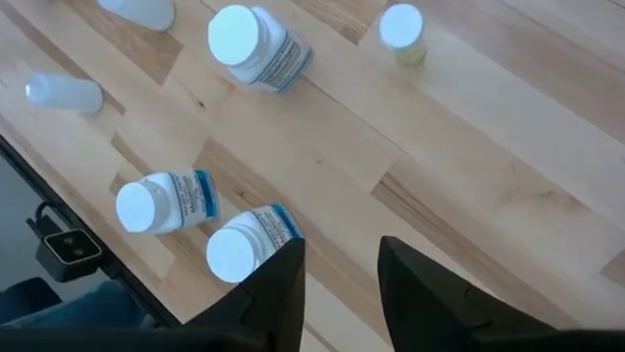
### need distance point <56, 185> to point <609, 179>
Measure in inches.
21.0 inches

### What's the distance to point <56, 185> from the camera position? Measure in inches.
17.3 inches

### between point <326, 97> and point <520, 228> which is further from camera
point <326, 97>

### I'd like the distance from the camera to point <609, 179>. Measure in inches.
10.0 inches

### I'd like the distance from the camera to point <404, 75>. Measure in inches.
11.7 inches

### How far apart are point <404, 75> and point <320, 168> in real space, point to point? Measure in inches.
4.0 inches

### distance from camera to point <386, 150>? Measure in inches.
12.0 inches

